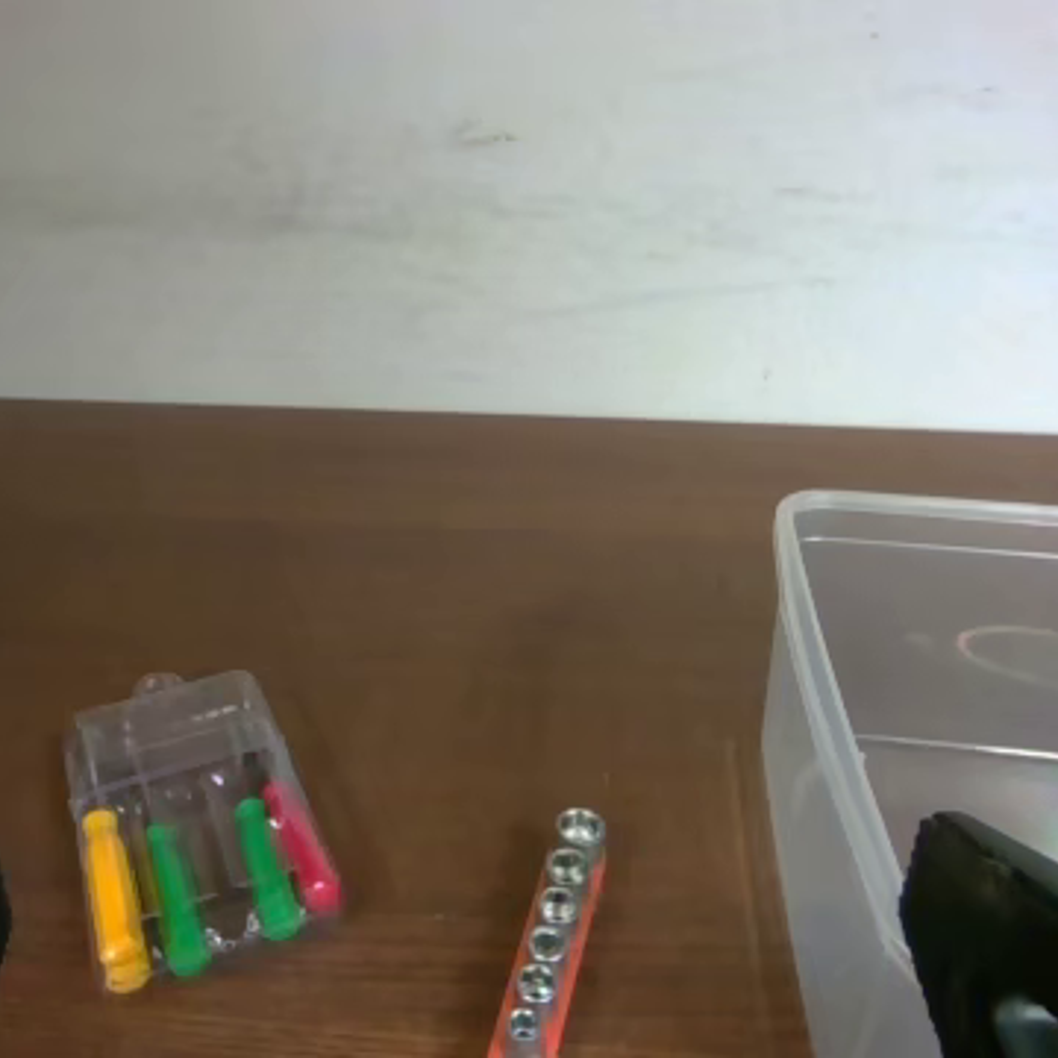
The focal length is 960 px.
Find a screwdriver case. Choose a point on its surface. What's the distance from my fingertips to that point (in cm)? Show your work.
Where the fingertips would meet: at (451, 870), depth ≈ 9.5 cm
Screwdriver case: at (207, 865), depth ≈ 30.2 cm
Ahead = object depth - fingertip depth = 30.2 - 9.5 = 20.7 cm
Right of the fingertips ≈ -7.9 cm
Down from the fingertips ≈ 7.2 cm
Straight-line distance = sqrt(ahead^2 + right^2 + down^2) = sqrt(20.7^2 + (-7.9)^2 + 7.2^2) = 23.3 cm
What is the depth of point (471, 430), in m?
0.613
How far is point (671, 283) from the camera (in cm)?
58.3
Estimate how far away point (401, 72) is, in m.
0.534
